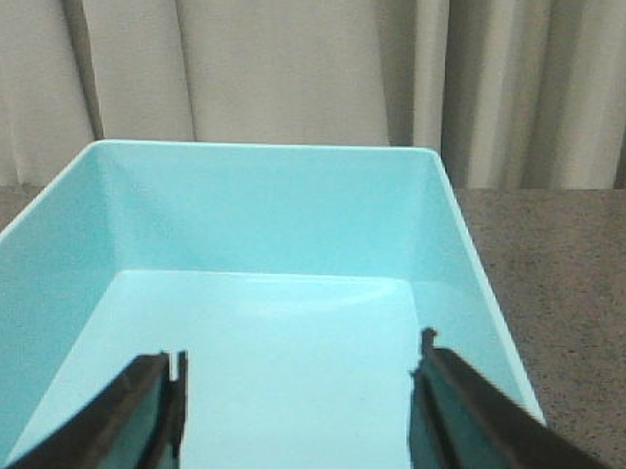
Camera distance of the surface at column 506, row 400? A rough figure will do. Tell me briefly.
Its depth is about 4 inches.

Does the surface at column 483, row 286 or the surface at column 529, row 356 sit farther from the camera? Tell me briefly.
The more distant is the surface at column 529, row 356.

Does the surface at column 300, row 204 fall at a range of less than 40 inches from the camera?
yes

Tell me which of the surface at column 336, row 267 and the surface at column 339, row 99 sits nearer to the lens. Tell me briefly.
the surface at column 336, row 267

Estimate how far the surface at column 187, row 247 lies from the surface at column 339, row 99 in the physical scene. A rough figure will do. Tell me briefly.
Straight line: 9 inches.

